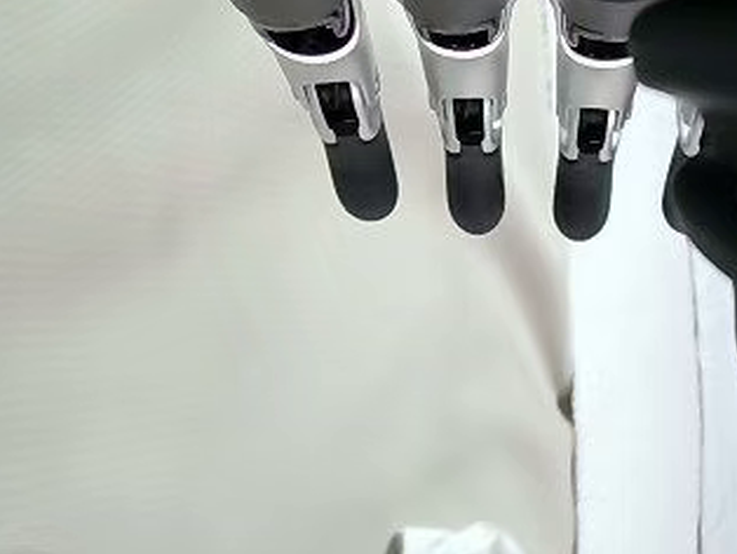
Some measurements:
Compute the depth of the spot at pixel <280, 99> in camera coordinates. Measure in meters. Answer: 0.321 m.
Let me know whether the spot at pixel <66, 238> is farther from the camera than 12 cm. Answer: Yes.
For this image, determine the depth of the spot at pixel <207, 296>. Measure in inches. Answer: 11.4 in.
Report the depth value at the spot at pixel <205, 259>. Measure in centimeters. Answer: 29.0 cm.
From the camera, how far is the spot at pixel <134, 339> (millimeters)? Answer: 271 mm.
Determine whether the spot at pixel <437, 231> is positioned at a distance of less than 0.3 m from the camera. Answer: No.
